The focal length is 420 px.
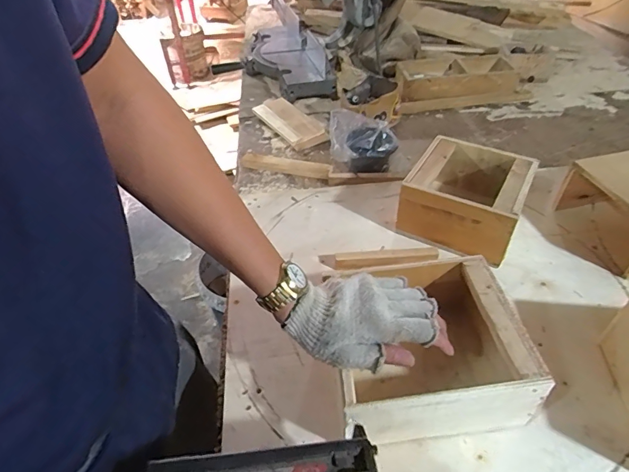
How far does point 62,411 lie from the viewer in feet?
0.96

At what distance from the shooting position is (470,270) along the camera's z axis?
0.51 m

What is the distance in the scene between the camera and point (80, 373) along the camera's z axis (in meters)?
0.30

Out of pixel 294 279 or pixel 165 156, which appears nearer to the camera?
pixel 165 156

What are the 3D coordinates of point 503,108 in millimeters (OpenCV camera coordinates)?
(458, -309, 1026)

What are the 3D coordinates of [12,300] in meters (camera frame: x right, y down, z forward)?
(-0.184, 0.040, 0.258)

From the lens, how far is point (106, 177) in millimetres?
289

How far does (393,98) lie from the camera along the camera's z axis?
0.95m

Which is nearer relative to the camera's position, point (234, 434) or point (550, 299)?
point (234, 434)

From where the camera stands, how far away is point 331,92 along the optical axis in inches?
43.14

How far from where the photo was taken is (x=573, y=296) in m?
0.59

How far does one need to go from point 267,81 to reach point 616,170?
34.44 inches

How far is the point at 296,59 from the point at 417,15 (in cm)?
38.9

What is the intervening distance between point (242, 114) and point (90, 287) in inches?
34.05

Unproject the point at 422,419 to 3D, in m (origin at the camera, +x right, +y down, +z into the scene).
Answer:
(0.107, 0.183, 0.419)

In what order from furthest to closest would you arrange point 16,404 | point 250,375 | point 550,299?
point 550,299, point 250,375, point 16,404

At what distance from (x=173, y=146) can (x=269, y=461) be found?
0.935 feet

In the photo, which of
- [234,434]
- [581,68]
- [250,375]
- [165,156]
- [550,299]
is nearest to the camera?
[165,156]

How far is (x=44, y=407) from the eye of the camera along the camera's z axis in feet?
0.92

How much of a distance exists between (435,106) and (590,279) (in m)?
0.60

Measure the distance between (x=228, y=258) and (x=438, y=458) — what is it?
309mm

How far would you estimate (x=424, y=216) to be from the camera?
65.0cm

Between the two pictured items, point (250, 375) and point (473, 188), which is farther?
point (473, 188)
